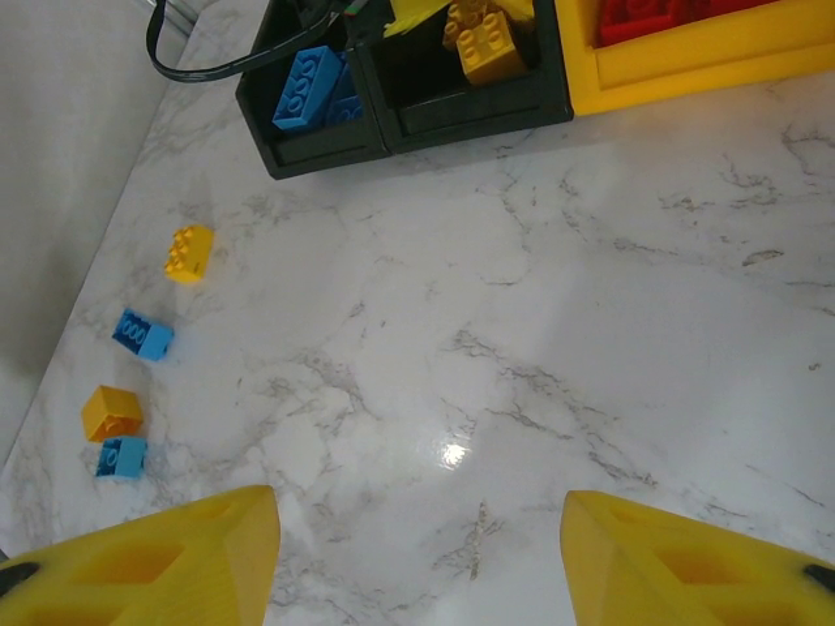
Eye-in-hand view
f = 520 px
If the robot collected items in top-down order as shown in the photo, which of the yellow brick at x=491, y=59 or the blue lego at x=146, y=338 would be collected later?
The blue lego.
In a nearest-first ordering of the blue lego at x=146, y=338 and the yellow brick at x=491, y=59 by distance from the camera, would placing the yellow brick at x=491, y=59 second be correct or wrong?
Wrong.
To get the yellow brick at x=491, y=59 sliding toward the blue lego at x=146, y=338, which side of it do I hit, right or left, camera view?
Right.
Cutting away the image from the top down, is the yellow brick at x=491, y=59 gone before the blue lego at x=146, y=338?
Yes.
Seen from the camera, to align the gripper with the blue brick at x=315, y=72, should I move the blue brick at x=315, y=72 left or right?
Right.
If the yellow brick at x=491, y=59 and the blue lego at x=146, y=338 were swept rightward together in the camera's view, which of the blue lego at x=146, y=338 or the yellow brick at x=491, y=59 would be at the back, liable to be bumped from behind?
The blue lego.
